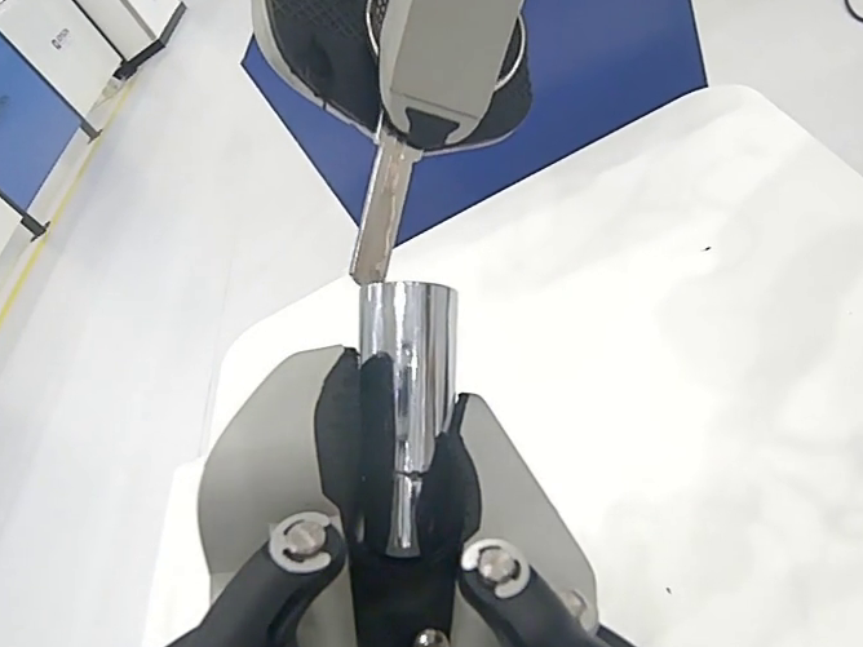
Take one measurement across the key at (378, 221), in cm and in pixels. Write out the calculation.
Actual size ≈ 2.8 cm
Endpoints: (361, 284), (400, 143)
Apparent size = sqrt((400 - 361)^2 + (284 - 143)^2) = 146 px
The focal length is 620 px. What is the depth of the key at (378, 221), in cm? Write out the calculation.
Distance from the camera = focal length * actual size / apparent size = 620 * 2.8 / 146 = 11.9 cm
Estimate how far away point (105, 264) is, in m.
3.026
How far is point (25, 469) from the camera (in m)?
2.182
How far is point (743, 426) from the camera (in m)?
0.364
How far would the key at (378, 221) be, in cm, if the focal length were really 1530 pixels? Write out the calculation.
Distance from the camera = focal length * actual size / apparent size = 1530 * 2.8 / 146 = 29.3 cm
